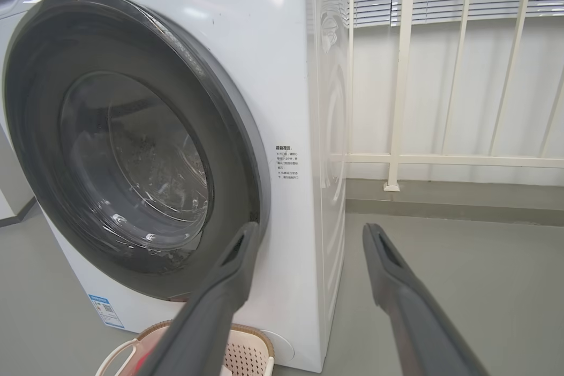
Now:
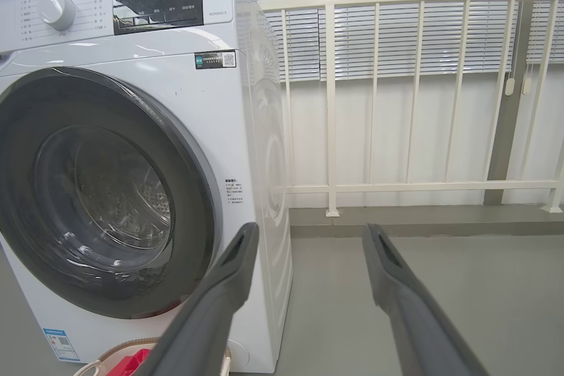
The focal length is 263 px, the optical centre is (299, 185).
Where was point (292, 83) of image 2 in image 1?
[356, 29]
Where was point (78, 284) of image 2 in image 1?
[115, 255]
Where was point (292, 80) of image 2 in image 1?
[356, 26]
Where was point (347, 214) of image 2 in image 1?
[409, 189]
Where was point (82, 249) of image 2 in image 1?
[116, 218]
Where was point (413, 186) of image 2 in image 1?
[496, 161]
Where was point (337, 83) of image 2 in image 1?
[413, 28]
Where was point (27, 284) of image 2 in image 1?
[70, 248]
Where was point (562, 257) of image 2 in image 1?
out of view
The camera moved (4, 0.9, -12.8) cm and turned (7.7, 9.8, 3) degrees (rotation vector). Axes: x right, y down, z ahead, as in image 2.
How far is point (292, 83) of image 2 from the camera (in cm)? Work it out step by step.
In image 1: (356, 29)
Lens distortion: small
Without the rotation = (356, 29) rotated by (-7.7, -9.8, -3) degrees = (301, 75)
Parallax in x = 301 − 292 = 9 px, too small to triangulate
Depth by eye ≈ 125.5 cm
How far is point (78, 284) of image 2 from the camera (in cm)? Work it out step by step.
In image 1: (115, 255)
Lens distortion: too large to triangulate
Depth by eye ≈ 52.8 cm
